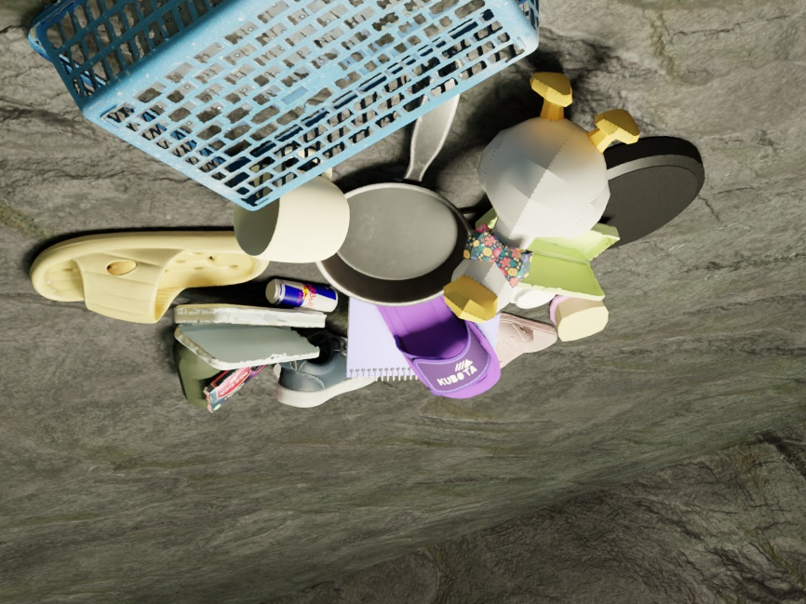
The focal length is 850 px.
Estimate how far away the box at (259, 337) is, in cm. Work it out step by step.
Edge pixels: (174, 321), (325, 321)
Actual size across the view ≈ 19.1 cm
Size in the image = 325 - 174 = 151 px
Distance = focal length · actual size / size in the image = 850 · 19.1 / 151 = 107.5 cm
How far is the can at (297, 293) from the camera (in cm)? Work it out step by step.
Edge pixels: (265, 289), (337, 300)
Actual size across the view ≈ 9.6 cm
Size in the image = √((337 - 265)² + (300 - 289)²) = 73 px
Distance = focal length · actual size / size in the image = 850 · 9.6 / 73 = 111.8 cm
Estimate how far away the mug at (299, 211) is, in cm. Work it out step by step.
Edge pixels: (240, 247), (348, 204)
Actual size across the view ≈ 12.1 cm
Size in the image = √((348 - 240)² + (247 - 204)²) = 116 px
Distance = focal length · actual size / size in the image = 850 · 12.1 / 116 = 88.7 cm
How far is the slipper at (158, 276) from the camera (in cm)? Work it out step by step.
Edge pixels: (30, 268), (267, 267)
Actual size across the view ≈ 26.5 cm
Size in the image = √((267 - 30)² + (268 - 267)²) = 237 px
Distance = focal length · actual size / size in the image = 850 · 26.5 / 237 = 95.0 cm
